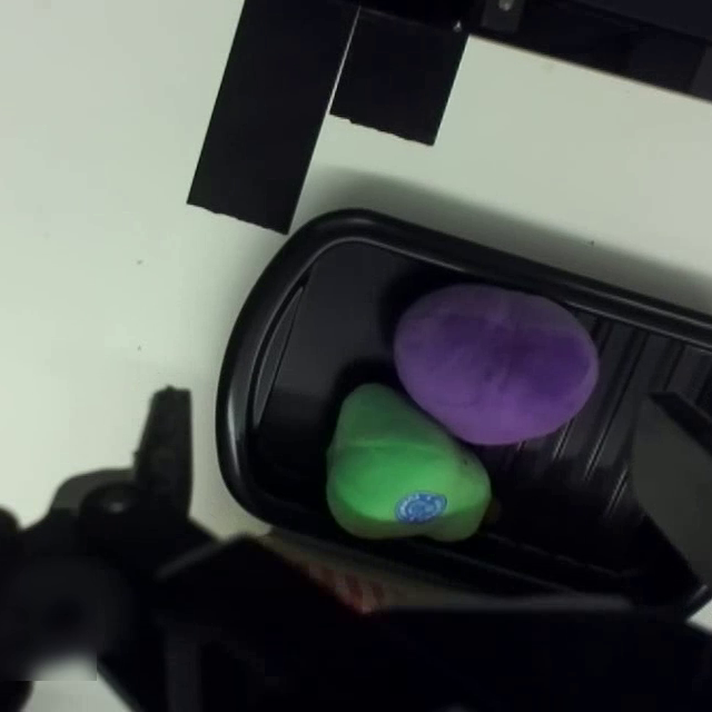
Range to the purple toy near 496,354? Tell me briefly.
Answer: Maybe 0.327 metres.
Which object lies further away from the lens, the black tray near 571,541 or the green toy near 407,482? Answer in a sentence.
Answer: The more distant is the black tray.
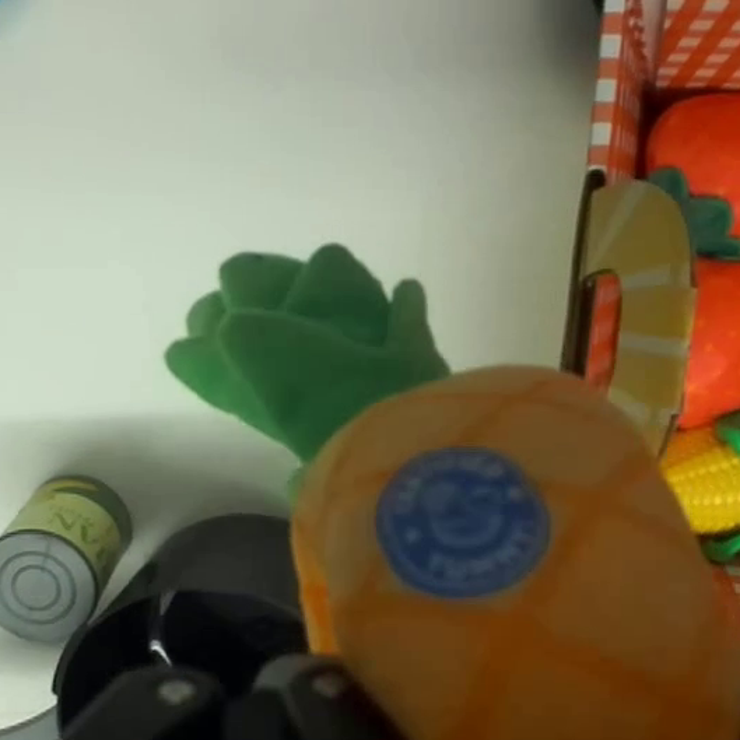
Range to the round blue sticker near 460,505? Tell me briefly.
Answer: Maybe 0.129 metres.
